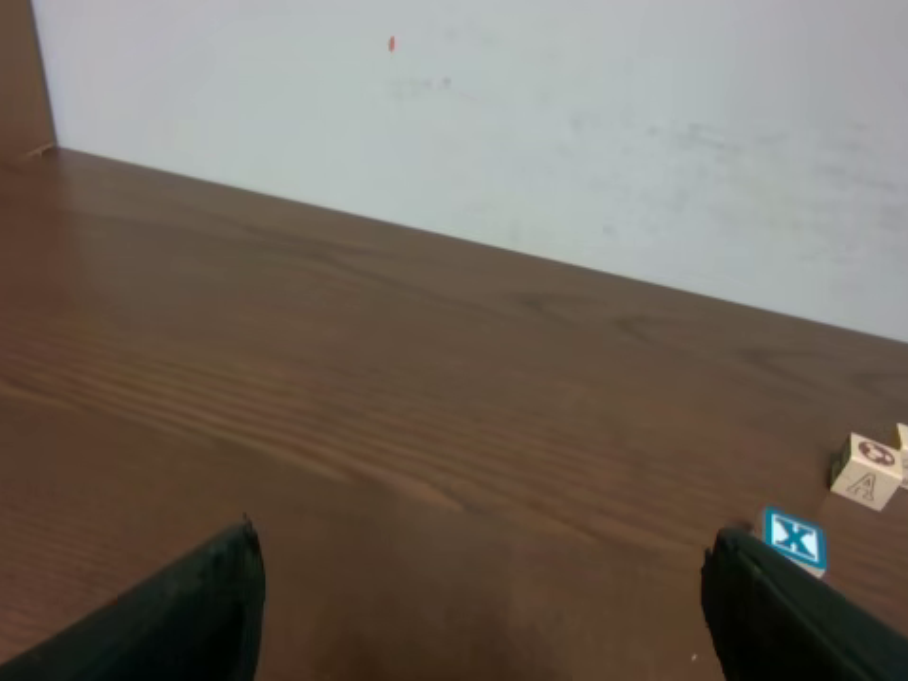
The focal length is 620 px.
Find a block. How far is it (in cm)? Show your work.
Pixel: (867, 465)
Edges: (855, 499), (879, 443)
Size in the image = sqrt((879 - 855)**2 + (499 - 443)**2) = 61 px
Physical size ~ 3.7 cm
Depth = focal length * physical size / size in the image = 620 * 3.7 / 61 = 37.6 cm
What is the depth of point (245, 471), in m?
0.323
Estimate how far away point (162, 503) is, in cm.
29.7
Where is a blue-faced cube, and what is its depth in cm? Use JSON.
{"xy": [787, 532], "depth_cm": 30.4}
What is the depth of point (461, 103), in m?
0.559
